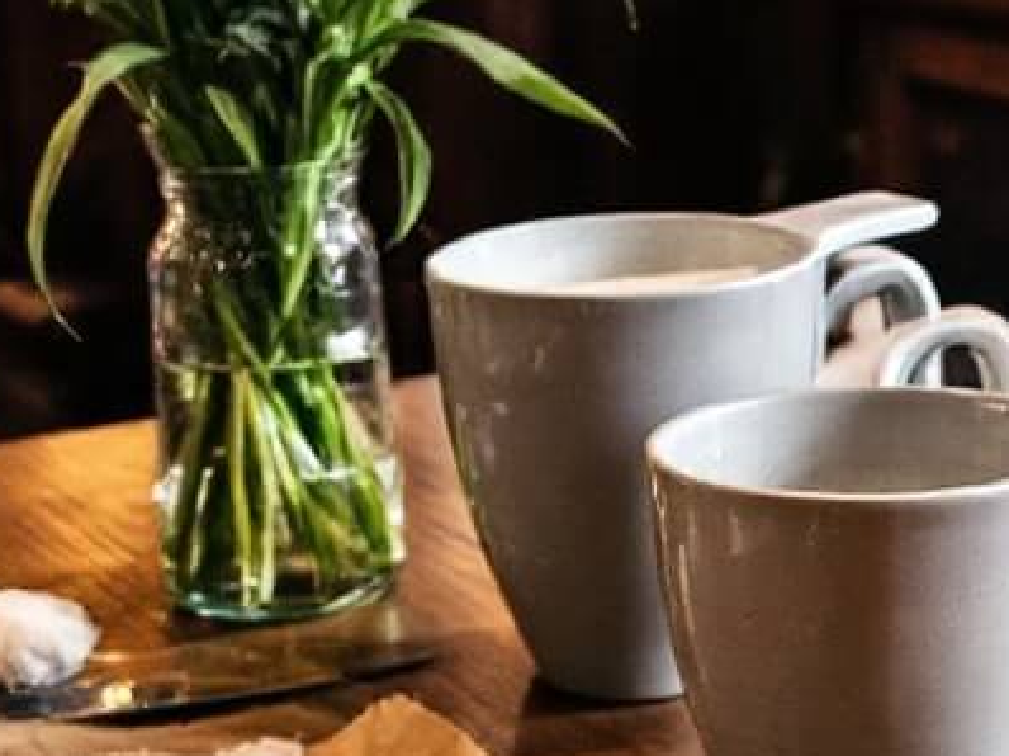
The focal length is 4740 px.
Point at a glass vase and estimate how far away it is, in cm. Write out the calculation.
Pixel: (275, 394)
Opposite edges: (254, 168), (285, 622)
Size in pixels = √((285 − 254)² + (622 − 168)²) = 455 px
Actual size ≈ 11.6 cm
Depth = focal length × actual size / size in pixels = 4740 × 11.6 / 455 = 120.8 cm
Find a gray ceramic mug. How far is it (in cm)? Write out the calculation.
Pixel: (642, 361)
Opposite edges: (482, 523), (898, 194)
Size in pixels = √((898 − 482)² + (523 − 194)²) = 530 px
Actual size ≈ 12.6 cm
Depth = focal length × actual size / size in pixels = 4740 × 12.6 / 530 = 112.7 cm
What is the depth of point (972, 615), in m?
0.977
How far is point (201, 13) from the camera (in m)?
1.149
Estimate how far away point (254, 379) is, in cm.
119.8
